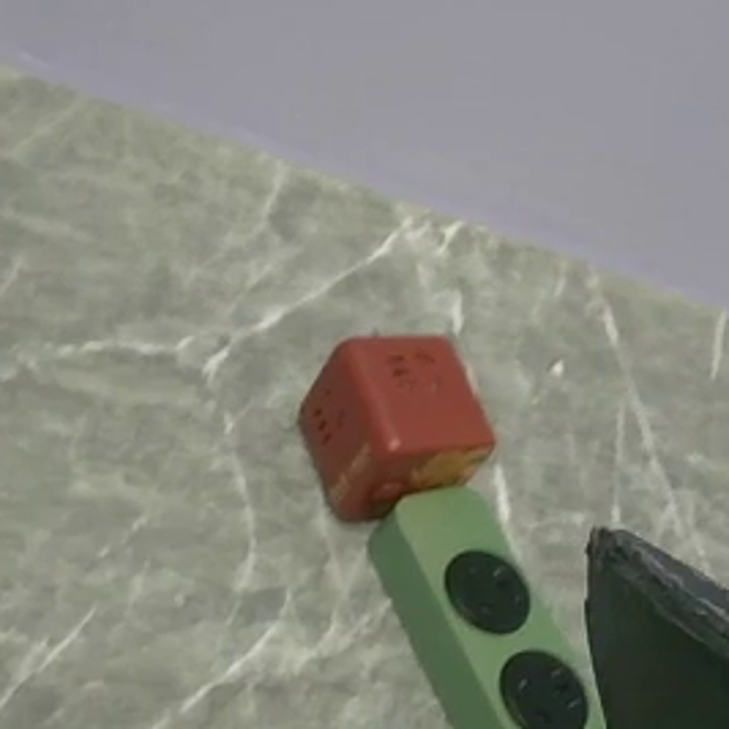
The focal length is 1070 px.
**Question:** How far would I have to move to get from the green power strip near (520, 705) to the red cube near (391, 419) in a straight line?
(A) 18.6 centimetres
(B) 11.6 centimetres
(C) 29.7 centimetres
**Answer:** (B)

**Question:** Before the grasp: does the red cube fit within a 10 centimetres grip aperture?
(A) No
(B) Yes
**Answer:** (B)

